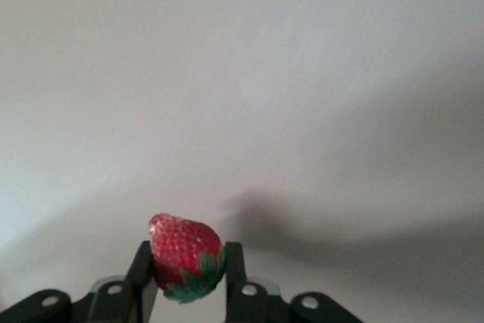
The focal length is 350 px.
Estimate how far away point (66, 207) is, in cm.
26.3
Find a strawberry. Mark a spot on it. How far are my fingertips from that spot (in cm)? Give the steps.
Where the fingertips would meet: at (193, 263), depth ≈ 16.4 cm
Strawberry: at (187, 247), depth ≈ 13.7 cm
Forward = object depth - fingertip depth = 13.7 - 16.4 = -2.7 cm
Right of the fingertips ≈ -0.1 cm
Down from the fingertips ≈ -1.6 cm
Total distance = √(forward² + right² + down²) = √((-2.7)² + (-0.1)² + (-1.6)²) = 3.1 cm
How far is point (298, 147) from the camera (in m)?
0.166
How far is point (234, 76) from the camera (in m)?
0.175
